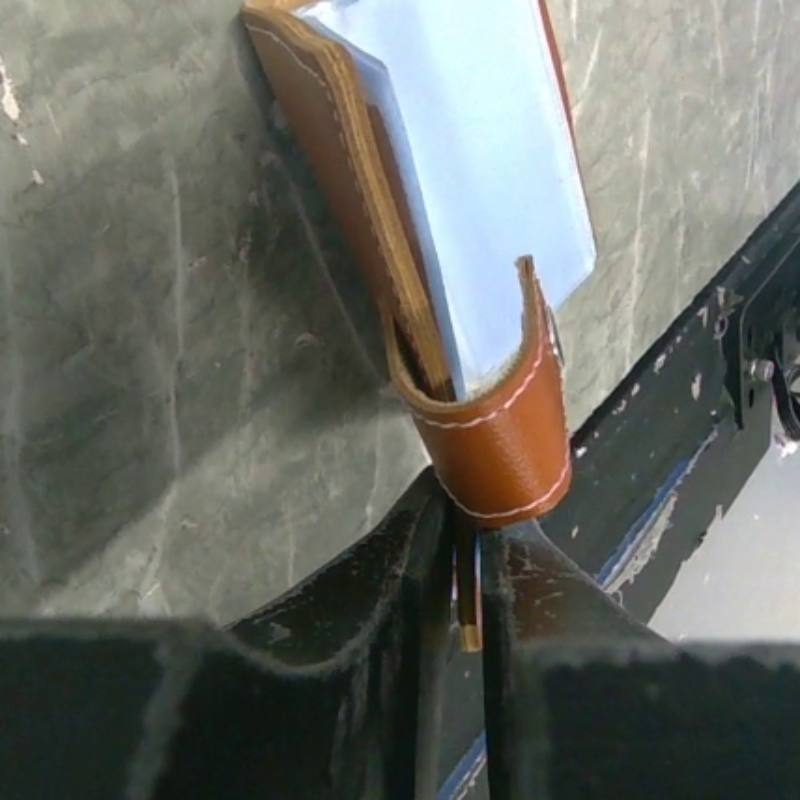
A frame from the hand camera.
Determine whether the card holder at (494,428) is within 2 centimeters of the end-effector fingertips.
no
